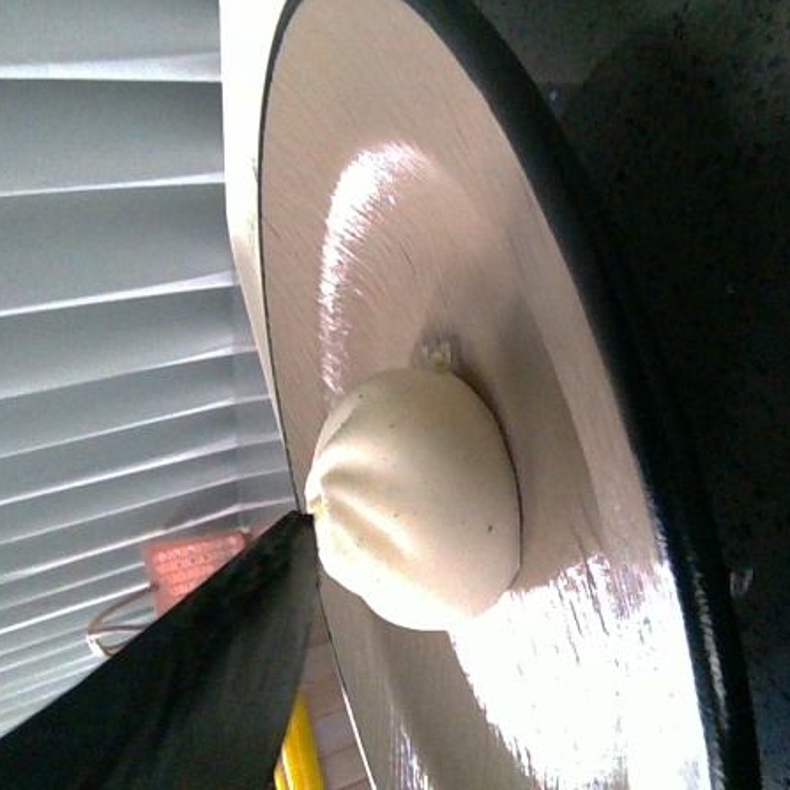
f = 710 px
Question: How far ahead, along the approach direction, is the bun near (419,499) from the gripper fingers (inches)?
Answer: Approximately 1.0 in.

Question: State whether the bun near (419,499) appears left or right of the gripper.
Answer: Pretty sure it's left.

